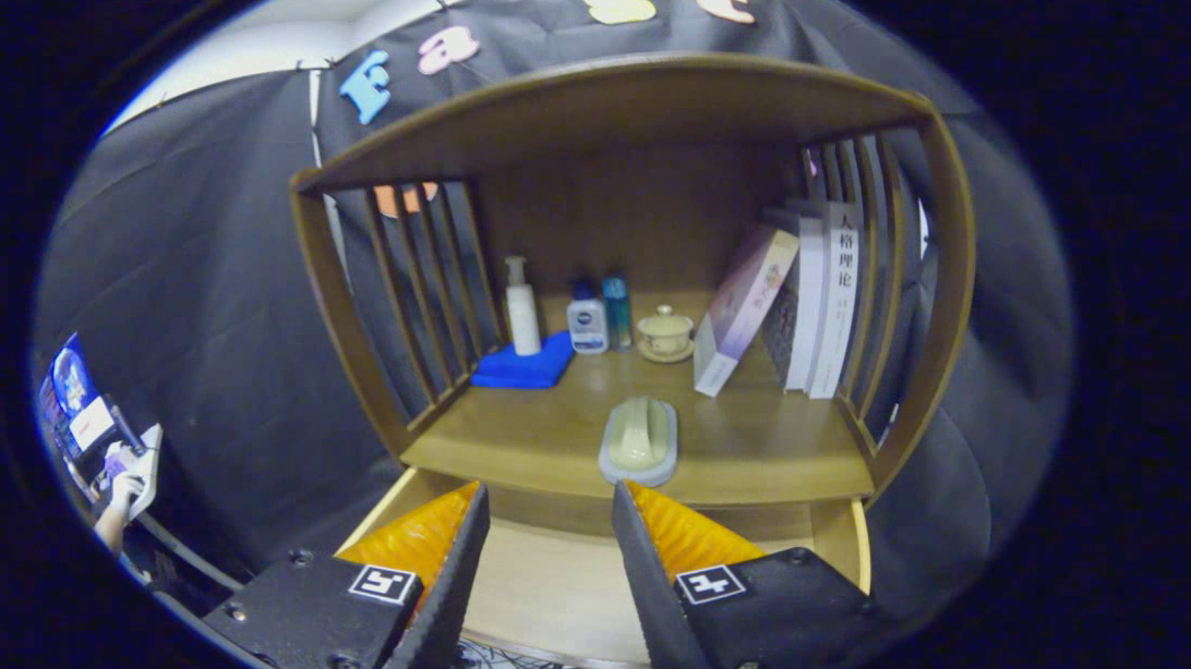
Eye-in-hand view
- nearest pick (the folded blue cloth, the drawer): The drawer.
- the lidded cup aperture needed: 8.3cm.
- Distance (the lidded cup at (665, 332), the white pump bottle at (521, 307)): 23.6cm.
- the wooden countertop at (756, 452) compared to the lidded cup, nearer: The wooden countertop.
